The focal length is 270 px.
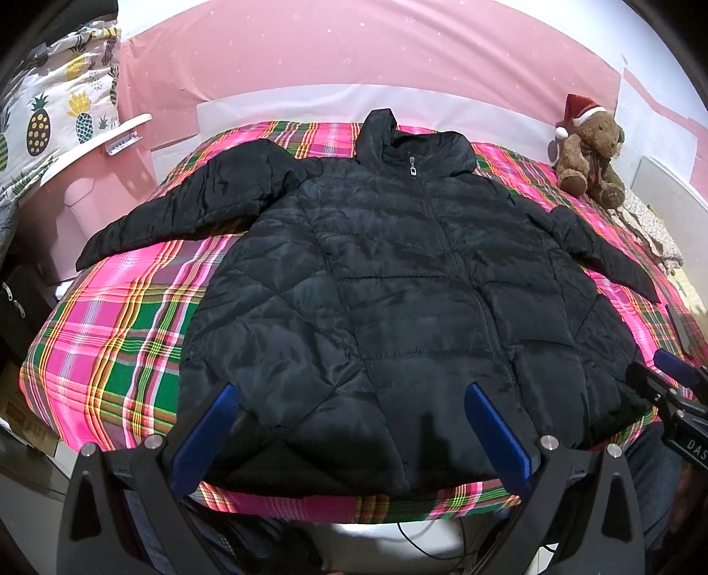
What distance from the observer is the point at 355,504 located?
0.14 metres

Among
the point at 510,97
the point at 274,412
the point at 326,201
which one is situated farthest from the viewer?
the point at 510,97

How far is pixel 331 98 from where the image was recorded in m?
0.72

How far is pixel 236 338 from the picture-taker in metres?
0.18

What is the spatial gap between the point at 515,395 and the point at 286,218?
29.6 centimetres

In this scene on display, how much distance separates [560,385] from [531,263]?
6.92 inches

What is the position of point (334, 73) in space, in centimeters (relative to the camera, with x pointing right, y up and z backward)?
(-4.8, 75.1, -65.1)

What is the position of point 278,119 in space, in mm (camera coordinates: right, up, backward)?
(-249, 646, -770)

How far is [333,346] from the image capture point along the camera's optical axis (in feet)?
0.66

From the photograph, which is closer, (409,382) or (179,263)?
(409,382)

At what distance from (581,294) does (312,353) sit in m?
0.34

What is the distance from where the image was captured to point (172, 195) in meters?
0.34

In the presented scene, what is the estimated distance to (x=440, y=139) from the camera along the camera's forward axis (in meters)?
0.52

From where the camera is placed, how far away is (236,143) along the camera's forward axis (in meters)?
0.62

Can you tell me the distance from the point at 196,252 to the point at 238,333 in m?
0.20

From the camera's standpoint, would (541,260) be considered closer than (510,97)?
Yes

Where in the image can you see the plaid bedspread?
[115, 336]

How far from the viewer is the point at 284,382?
16.8 centimetres
